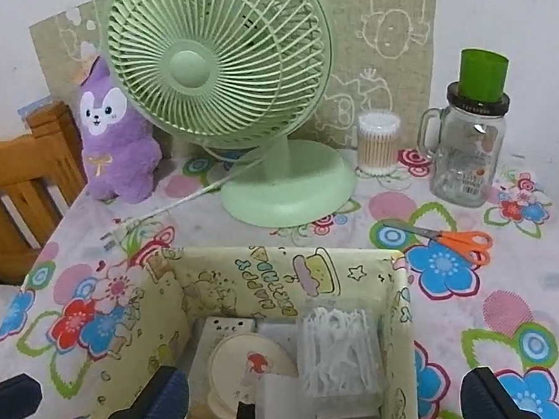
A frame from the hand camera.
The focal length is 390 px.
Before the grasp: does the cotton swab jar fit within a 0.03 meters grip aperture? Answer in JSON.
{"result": false}
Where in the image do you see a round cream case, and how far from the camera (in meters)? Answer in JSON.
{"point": [249, 368], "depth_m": 0.290}
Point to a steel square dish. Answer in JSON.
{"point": null}
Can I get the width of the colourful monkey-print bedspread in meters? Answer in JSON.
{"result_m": null}
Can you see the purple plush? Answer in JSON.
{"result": true}
